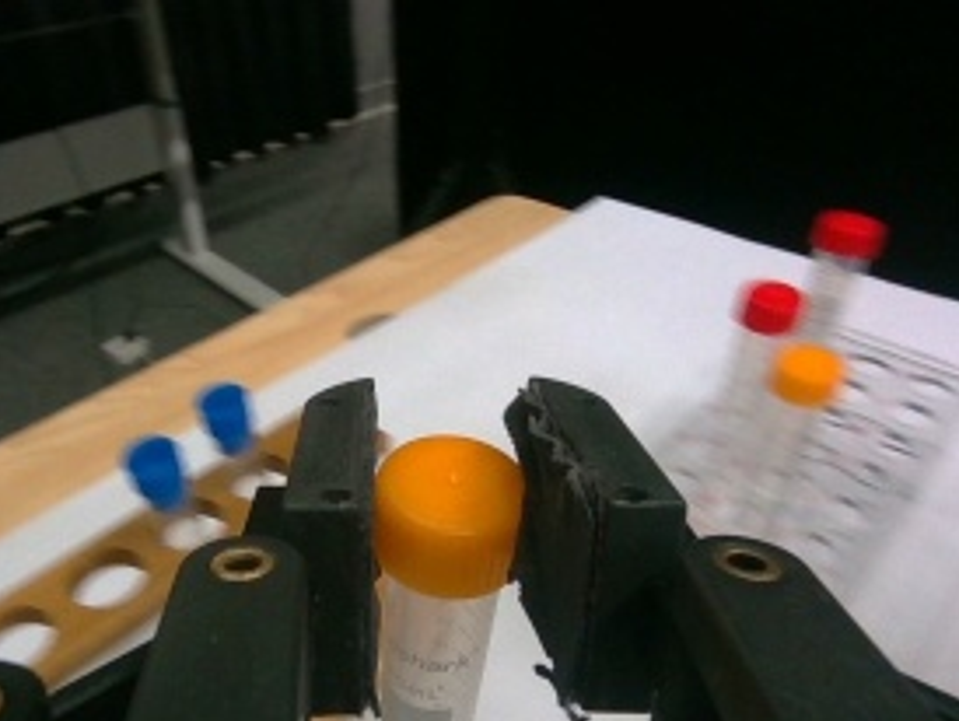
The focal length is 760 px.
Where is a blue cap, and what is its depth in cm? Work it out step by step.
Location: (152, 463)
Opposite edges: (146, 438), (166, 509)
Apparent span = √((166 - 146)² + (509 - 438)²) = 74 px
Physical span ≈ 2.1 cm
Distance from the camera = focal length · physical span / apparent span = 760 · 2.1 / 74 = 21.6 cm
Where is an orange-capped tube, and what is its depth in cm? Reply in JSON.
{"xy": [446, 502], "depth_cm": 8.6}
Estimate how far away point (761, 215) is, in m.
1.065
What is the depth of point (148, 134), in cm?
171.3
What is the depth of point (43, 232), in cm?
208.3
